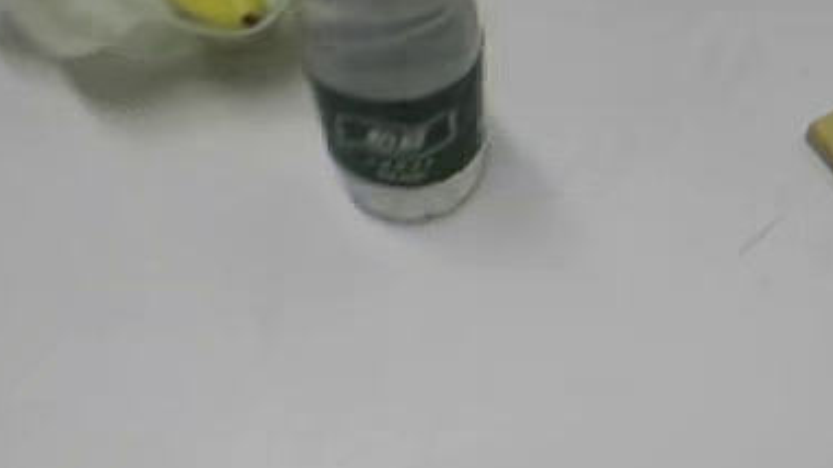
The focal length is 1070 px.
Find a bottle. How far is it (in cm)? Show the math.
Position in the image: (392, 25)
Edge pixels: (303, 48), (482, 44)
Span in pixels = √((482 − 303)² + (48 − 44)²) = 179 px
Real span ≈ 6.1 cm
Depth = focal length × real span / span in pixels = 1070 × 6.1 / 179 = 36.5 cm
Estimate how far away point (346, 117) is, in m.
0.381
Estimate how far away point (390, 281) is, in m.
0.426
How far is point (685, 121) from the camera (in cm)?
45.9
